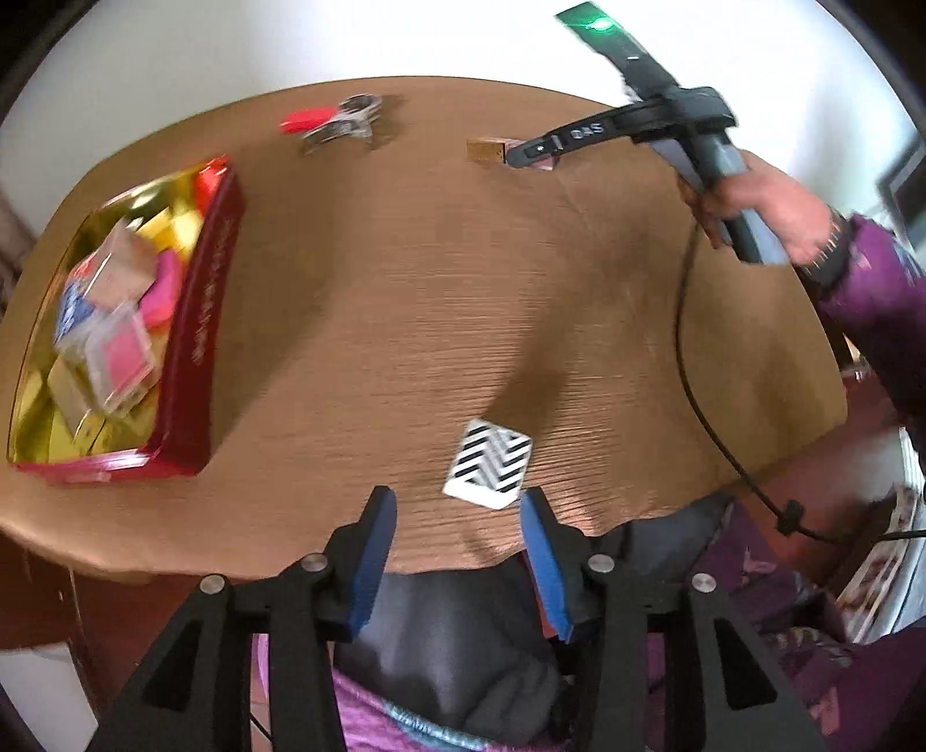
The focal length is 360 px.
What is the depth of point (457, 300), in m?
0.216
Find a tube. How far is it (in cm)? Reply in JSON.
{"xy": [487, 151], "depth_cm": 27.2}
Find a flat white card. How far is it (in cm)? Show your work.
Location: (489, 463)
Edges: (476, 504), (503, 427)
Size in the image = sqrt((503 - 476)^2 + (504 - 427)^2) = 82 px
Real size ≈ 4.2 cm
Distance from the camera = focal length * real size / size in the image = 360 * 4.2 / 82 = 18.4 cm
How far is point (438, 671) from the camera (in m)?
0.164
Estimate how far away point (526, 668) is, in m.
0.180
